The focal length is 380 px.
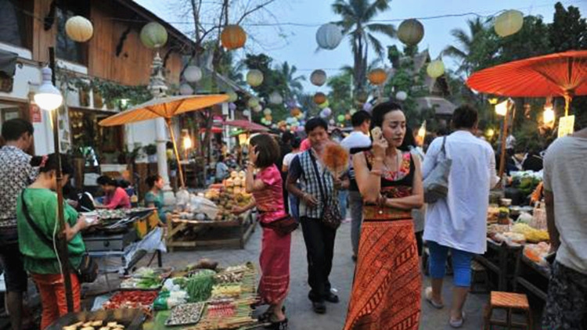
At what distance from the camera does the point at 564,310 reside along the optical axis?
2.17 meters

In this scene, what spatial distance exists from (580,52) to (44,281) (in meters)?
5.36

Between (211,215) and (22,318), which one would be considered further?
(211,215)

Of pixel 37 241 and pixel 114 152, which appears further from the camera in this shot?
pixel 114 152

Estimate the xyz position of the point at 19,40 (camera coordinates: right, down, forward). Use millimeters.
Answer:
(-5972, -2726, 8289)

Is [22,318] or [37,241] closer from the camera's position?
[37,241]

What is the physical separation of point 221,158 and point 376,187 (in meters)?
14.0

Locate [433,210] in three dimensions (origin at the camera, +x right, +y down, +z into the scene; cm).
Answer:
(142, 47, 386)

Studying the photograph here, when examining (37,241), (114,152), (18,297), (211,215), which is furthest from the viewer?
(114,152)

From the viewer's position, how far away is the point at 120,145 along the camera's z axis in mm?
13023

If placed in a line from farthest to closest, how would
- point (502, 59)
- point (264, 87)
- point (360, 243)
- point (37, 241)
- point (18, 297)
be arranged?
point (264, 87) → point (502, 59) → point (18, 297) → point (37, 241) → point (360, 243)

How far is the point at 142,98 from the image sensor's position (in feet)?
36.6

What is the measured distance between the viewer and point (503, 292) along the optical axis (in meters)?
3.44

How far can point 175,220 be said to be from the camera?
267 inches

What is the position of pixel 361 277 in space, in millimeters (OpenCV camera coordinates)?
(445, 744, 2496)

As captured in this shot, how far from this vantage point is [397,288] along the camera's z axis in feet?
8.29

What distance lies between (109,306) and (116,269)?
43.6 inches

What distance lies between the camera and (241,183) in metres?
9.11

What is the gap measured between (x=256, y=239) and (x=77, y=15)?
831 cm

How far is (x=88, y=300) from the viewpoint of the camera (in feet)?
15.3

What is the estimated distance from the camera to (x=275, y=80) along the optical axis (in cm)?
3556

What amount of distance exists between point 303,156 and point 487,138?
1975cm

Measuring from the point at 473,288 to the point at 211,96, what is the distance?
16.0 feet
